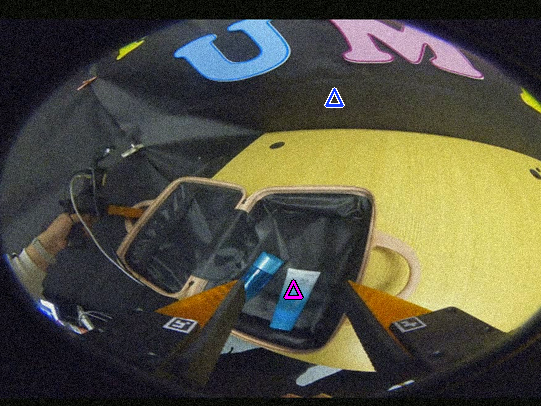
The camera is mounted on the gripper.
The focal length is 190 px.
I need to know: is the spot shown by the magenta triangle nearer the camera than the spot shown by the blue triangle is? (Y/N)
Y.
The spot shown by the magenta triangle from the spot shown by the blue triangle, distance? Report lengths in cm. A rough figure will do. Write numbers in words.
Fifty-seven centimetres.
